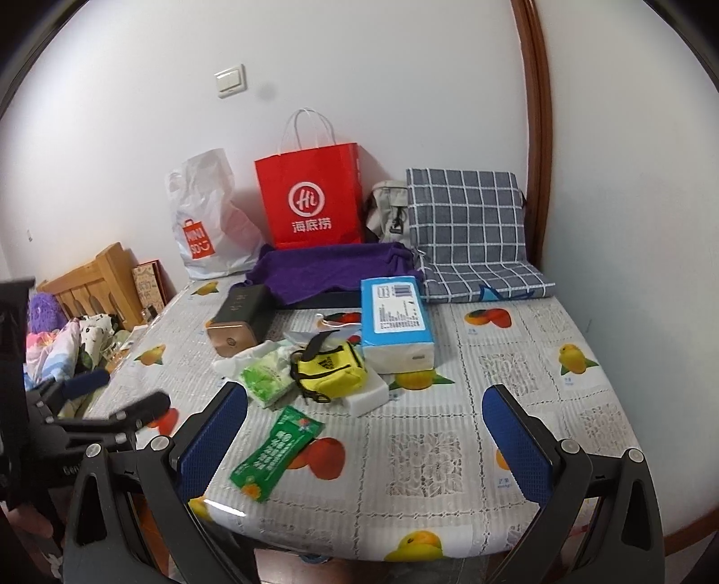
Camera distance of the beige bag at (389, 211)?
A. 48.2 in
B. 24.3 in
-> B
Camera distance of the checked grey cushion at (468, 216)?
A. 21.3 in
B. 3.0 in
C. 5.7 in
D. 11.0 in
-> A
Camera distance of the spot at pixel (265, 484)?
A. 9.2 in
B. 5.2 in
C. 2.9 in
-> A
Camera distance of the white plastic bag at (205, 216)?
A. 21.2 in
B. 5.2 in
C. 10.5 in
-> A
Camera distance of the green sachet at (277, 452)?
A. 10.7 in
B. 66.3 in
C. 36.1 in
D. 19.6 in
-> A
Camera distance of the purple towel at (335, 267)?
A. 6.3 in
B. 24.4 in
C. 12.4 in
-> B
